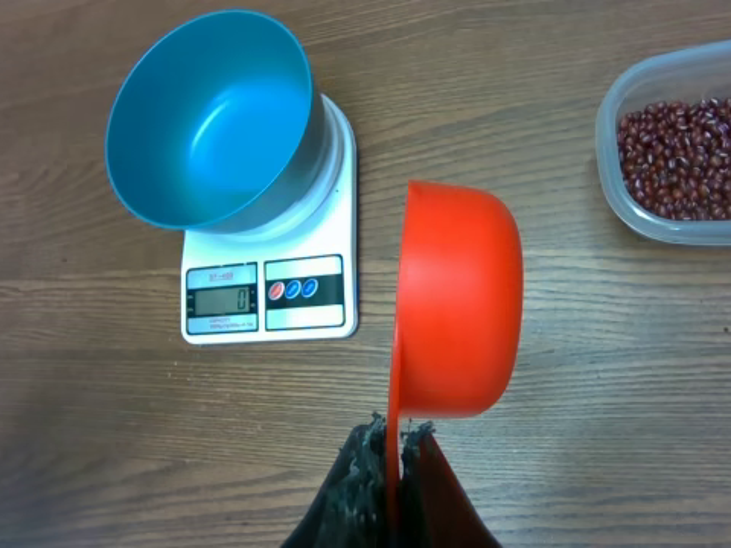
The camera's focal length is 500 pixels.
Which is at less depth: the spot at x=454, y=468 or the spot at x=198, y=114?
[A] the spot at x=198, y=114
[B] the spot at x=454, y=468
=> B
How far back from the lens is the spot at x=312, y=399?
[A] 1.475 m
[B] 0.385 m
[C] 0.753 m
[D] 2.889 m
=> B
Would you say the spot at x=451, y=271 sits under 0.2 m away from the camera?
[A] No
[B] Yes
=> B
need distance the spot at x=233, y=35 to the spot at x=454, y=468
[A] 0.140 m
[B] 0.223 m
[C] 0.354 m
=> C
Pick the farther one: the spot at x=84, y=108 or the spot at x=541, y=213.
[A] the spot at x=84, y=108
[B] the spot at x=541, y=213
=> A
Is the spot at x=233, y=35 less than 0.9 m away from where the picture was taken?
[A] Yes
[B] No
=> A
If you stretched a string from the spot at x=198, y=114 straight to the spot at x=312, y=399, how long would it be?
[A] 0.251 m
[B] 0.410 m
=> A
